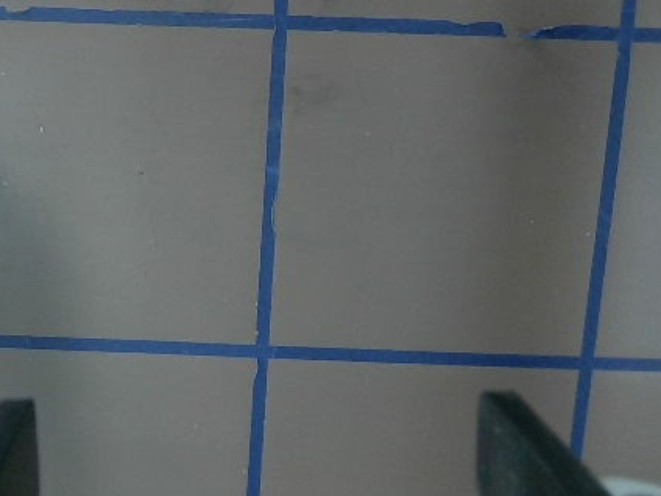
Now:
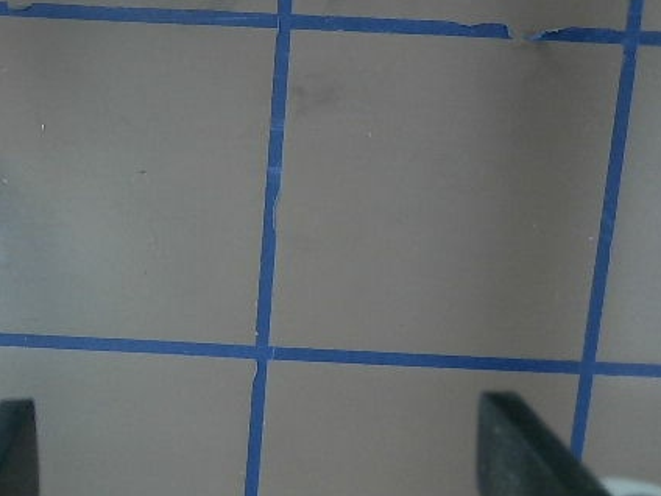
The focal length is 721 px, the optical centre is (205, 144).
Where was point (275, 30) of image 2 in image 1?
[271, 31]
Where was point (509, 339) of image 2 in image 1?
[507, 336]
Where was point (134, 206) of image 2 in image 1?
[134, 207]
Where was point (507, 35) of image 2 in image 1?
[502, 33]
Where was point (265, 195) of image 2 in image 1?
[264, 195]
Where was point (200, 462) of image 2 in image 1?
[202, 462]
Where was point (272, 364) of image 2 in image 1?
[272, 363]
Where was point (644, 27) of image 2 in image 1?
[638, 24]
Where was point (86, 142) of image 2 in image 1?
[85, 144]
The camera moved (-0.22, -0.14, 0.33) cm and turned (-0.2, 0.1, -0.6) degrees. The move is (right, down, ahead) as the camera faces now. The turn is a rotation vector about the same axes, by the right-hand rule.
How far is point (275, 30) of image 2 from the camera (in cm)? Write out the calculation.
In image 1: (271, 31)
Lens distortion: small
With the camera's turn undone = (271, 31) rotated by (0.2, -0.1, 0.6) degrees = (271, 29)
Disparity in x = 271 - 275 = -4 px, too small to triangulate
Depth ≈ 49.5 cm
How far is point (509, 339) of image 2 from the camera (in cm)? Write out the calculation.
In image 1: (507, 336)
Lens distortion: small
With the camera's turn undone = (507, 336) rotated by (0.2, -0.1, 0.6) degrees = (503, 336)
Disparity in x = 503 - 509 = -6 px, too small to triangulate
Depth ≈ 52.5 cm
